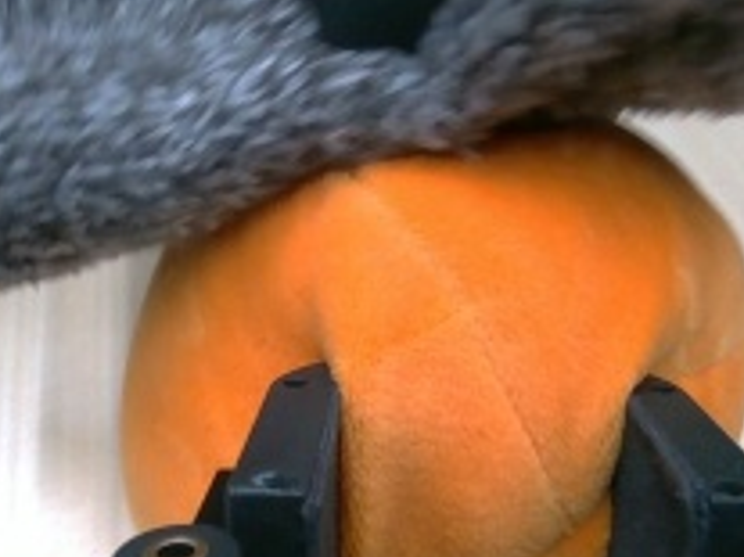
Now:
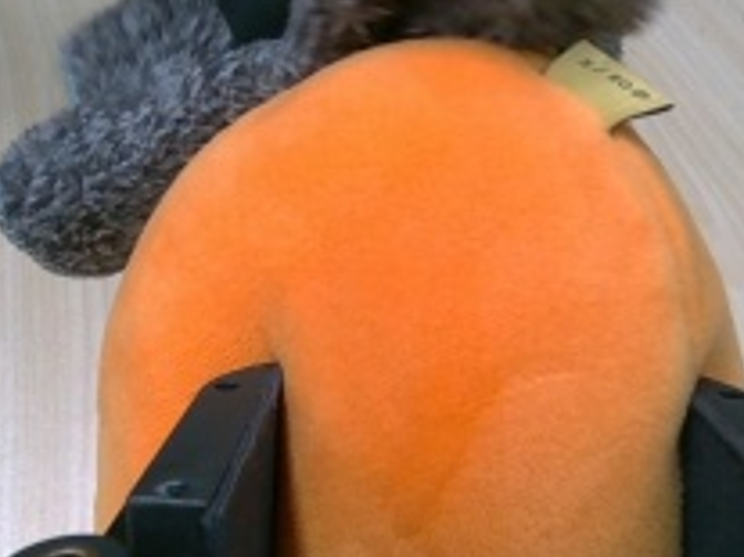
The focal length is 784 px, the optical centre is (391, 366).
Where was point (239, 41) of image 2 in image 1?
moved
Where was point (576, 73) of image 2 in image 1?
moved
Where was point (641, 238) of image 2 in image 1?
moved
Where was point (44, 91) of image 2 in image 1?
hidden
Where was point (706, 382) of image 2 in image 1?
on the gripper
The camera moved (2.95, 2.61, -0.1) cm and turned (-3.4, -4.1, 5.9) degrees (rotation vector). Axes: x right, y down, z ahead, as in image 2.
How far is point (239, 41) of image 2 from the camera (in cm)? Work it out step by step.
In image 1: it moved, so can't triangulate
Depth by eye ≈ 14.4 cm
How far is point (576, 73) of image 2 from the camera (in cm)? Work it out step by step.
In image 1: it moved, so can't triangulate
Depth by eye ≈ 10.2 cm
